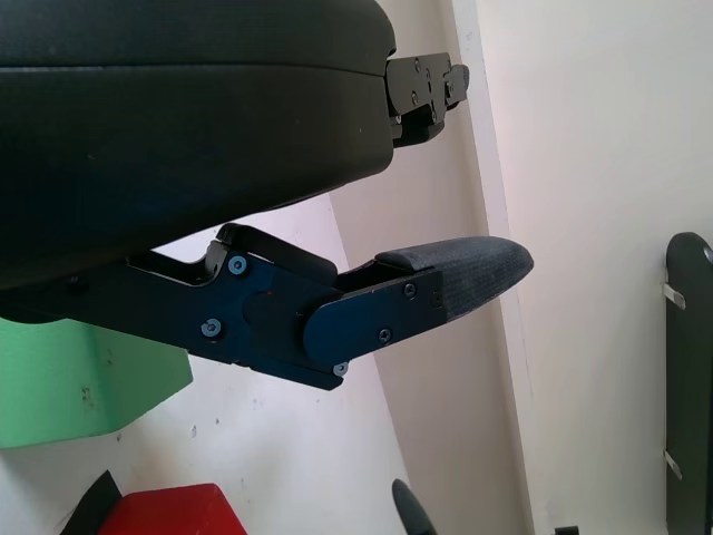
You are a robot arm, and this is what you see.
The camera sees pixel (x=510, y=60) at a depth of 40cm.
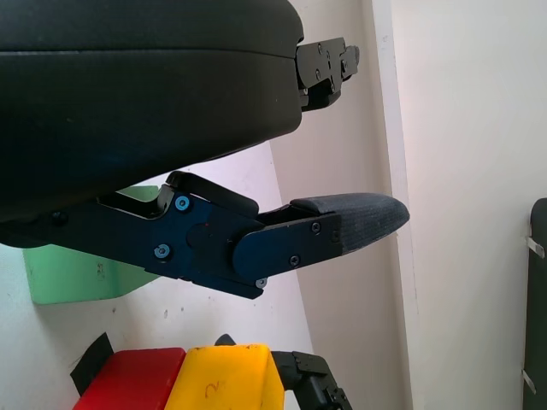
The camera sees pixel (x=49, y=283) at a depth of 15cm.
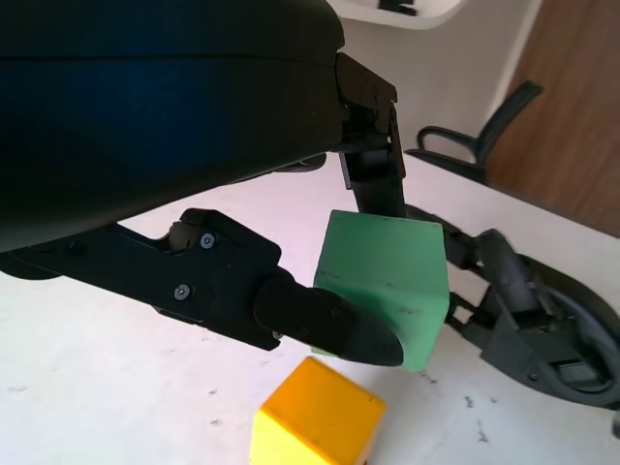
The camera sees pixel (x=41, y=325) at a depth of 33cm.
